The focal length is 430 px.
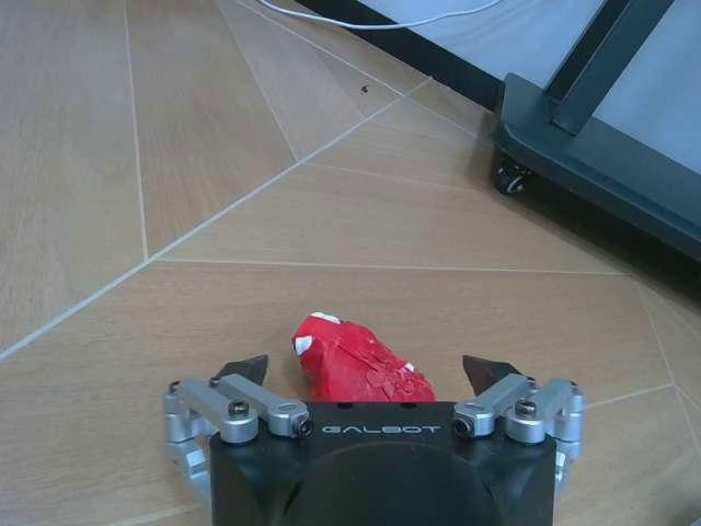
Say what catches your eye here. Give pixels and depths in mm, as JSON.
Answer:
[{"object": "red-and-white packet", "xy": [351, 362], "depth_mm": 203}]

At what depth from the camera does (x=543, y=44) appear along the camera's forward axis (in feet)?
2.678

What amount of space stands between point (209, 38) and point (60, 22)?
0.593 feet

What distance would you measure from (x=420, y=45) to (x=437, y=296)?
739 millimetres

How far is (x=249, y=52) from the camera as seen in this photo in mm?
584

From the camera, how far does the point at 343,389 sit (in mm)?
196

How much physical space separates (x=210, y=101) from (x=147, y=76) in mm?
62

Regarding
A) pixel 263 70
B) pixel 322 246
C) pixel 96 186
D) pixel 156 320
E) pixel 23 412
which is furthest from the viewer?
pixel 263 70

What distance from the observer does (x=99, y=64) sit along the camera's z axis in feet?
1.293

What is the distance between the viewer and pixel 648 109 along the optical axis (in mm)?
800

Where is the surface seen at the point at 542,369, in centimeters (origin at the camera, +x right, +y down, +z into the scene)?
(14.9, 7.8, 32.3)

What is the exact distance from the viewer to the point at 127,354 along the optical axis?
0.665 ft

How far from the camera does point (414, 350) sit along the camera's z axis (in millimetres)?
284

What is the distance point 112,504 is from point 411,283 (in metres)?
0.239

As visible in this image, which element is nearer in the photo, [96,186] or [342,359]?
[342,359]

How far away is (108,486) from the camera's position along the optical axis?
0.162 meters

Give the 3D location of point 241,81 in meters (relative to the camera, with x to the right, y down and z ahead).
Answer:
(-0.120, -0.215, 0.496)

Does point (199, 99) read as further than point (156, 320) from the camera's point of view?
Yes
